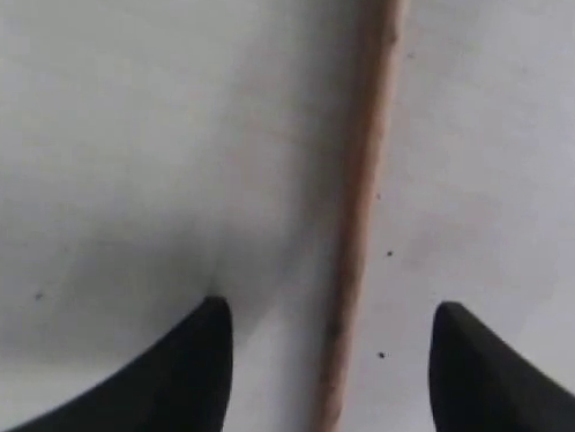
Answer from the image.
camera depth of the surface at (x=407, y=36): 10.3 cm
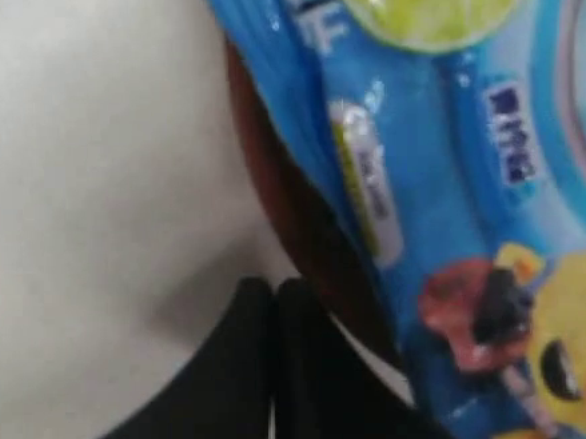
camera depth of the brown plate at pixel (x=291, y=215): 11.8 cm
